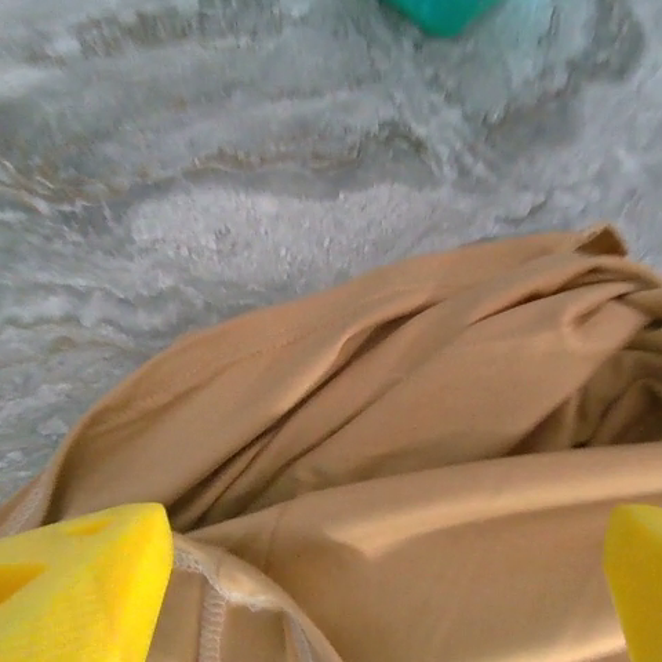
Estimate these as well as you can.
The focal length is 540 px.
1. How much farther forward along the tool axis is the cloth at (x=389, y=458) than the fingertips? (Unit: centimeters)
around 7.3 centimeters
2. Are the gripper and the cloth aligned to within 2 centimeters?
no
